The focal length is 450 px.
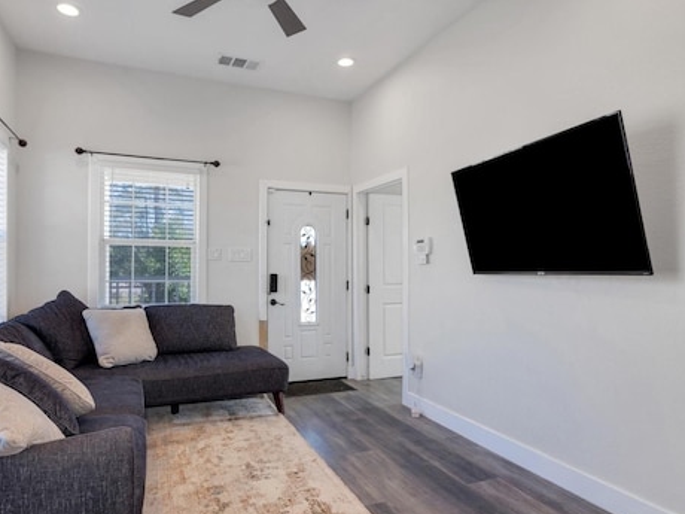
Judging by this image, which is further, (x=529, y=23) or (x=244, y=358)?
(x=244, y=358)

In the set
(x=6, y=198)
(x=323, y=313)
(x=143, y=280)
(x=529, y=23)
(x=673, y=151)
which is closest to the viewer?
(x=673, y=151)

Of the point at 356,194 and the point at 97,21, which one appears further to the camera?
the point at 356,194

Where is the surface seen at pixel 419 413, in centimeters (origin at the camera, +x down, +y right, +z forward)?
(129, 62, 373)

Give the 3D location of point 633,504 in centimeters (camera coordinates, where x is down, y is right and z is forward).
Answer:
(117, 137, 219)

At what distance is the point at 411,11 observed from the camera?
10.8ft

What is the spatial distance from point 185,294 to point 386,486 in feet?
8.74

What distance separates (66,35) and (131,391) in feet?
9.44

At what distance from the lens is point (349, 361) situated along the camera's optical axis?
16.1ft

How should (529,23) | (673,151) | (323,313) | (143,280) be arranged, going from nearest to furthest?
(673,151)
(529,23)
(143,280)
(323,313)

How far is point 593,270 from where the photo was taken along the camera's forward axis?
229 cm

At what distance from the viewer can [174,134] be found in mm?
4269

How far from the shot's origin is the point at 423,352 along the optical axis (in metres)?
3.78

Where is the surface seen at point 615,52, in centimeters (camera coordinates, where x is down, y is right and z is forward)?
(-101, 135, 235)

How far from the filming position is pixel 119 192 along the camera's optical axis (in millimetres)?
4061

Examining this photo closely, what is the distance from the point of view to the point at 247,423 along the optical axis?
3322mm

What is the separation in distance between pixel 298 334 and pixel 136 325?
5.72 feet

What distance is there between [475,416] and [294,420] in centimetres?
135

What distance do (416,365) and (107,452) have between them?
110 inches

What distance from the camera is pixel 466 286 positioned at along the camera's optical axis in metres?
3.30

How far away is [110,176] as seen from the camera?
4026 millimetres

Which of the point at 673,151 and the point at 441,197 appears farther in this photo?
the point at 441,197

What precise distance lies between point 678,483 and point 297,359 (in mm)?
3317
